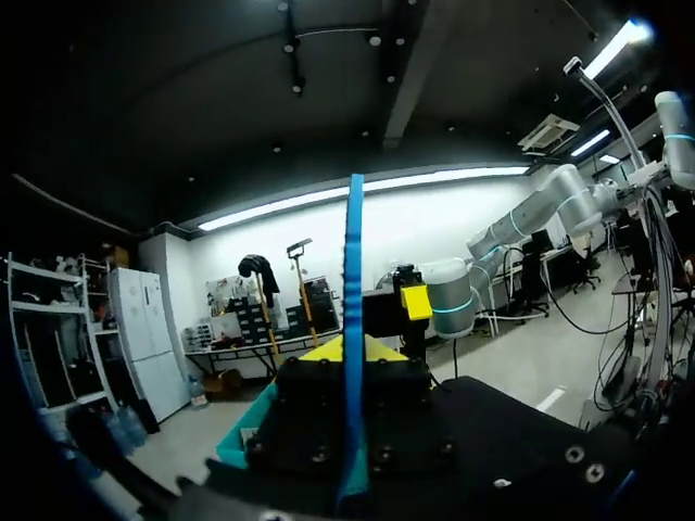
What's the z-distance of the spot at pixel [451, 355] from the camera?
8.2 feet
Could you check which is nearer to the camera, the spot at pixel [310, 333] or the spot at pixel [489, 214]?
the spot at pixel [310, 333]
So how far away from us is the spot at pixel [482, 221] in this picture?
11.0 feet
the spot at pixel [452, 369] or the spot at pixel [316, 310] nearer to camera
the spot at pixel [452, 369]
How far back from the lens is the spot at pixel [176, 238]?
9.5 feet
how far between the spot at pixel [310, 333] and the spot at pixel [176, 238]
8.8 feet
